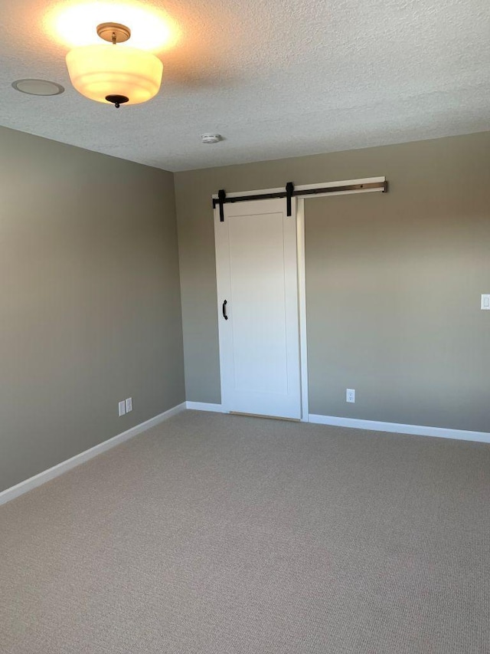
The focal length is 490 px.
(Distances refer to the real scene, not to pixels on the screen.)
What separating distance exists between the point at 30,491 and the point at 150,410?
1401 mm

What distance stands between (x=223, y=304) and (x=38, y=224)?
1.90 meters

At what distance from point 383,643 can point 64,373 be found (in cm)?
266

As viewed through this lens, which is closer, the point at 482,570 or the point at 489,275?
the point at 482,570

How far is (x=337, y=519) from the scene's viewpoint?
284 cm

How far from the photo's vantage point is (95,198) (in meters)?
3.79

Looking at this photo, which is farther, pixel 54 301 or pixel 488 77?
pixel 54 301

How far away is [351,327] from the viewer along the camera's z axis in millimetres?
4246

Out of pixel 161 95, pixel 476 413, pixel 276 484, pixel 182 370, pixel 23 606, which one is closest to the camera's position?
pixel 23 606

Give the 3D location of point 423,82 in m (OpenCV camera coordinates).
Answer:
(0.92, -1.26, 2.51)

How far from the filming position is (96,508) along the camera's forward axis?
3043 mm

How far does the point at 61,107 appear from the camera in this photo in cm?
269

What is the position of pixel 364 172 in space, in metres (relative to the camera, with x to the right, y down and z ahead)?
(0.99, -1.27, 4.03)

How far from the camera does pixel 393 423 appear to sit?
13.8 feet

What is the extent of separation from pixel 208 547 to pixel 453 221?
9.69 ft

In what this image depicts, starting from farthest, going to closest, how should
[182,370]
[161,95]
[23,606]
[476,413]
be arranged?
1. [182,370]
2. [476,413]
3. [161,95]
4. [23,606]

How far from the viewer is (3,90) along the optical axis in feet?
7.90

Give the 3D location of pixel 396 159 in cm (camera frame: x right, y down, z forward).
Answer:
(122, -135, 392)

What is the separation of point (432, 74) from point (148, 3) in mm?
1449

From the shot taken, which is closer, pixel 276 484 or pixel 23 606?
pixel 23 606

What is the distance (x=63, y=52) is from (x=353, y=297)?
9.49ft

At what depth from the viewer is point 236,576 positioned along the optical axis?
92.8 inches

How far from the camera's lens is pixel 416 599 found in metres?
2.14
